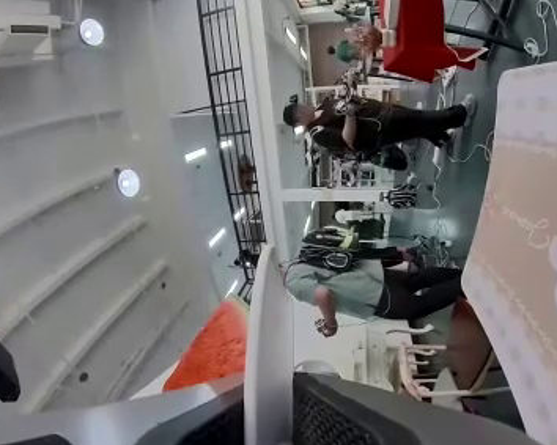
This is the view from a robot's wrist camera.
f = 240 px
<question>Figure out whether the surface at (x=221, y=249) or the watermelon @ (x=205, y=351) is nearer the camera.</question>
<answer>the watermelon @ (x=205, y=351)</answer>
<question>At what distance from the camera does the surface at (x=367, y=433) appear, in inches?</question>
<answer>2.0 in</answer>
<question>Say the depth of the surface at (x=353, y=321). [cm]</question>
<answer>267.2 cm</answer>
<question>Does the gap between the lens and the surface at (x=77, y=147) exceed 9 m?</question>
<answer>nope</answer>
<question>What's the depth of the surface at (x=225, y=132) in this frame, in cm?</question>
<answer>495.5 cm</answer>
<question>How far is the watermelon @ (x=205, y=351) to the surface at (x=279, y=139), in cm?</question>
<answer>501.3 cm</answer>
